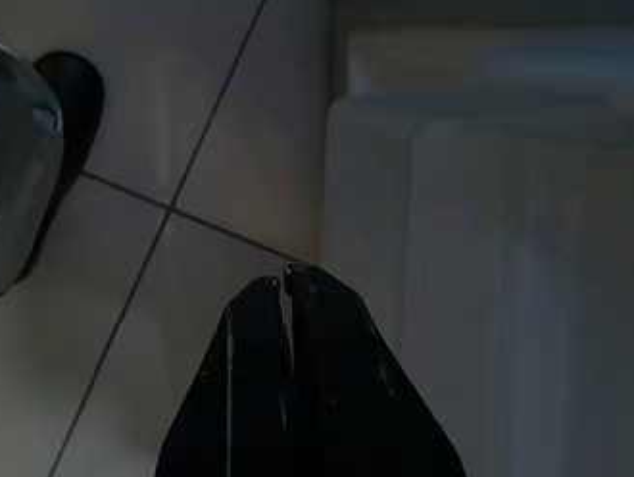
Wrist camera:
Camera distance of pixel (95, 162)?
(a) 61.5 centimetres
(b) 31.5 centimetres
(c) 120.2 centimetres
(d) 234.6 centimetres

a

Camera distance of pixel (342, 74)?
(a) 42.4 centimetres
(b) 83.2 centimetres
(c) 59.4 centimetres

c

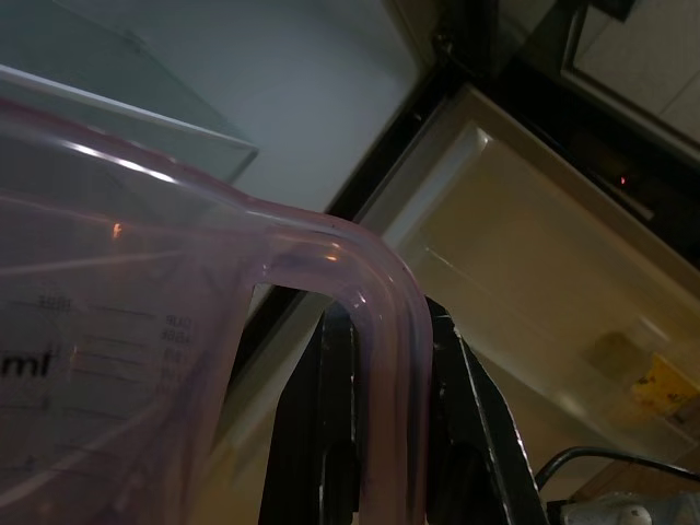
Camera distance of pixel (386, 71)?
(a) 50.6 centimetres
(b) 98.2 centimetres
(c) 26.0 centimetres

a

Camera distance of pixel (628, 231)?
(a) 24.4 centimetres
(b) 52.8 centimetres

b

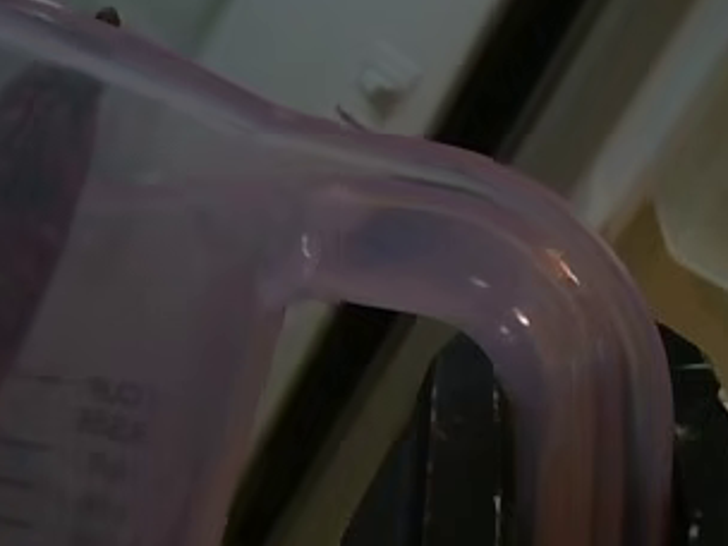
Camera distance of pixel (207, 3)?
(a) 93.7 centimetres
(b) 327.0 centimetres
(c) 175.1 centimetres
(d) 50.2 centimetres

d

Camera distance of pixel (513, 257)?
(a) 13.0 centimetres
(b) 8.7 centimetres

b

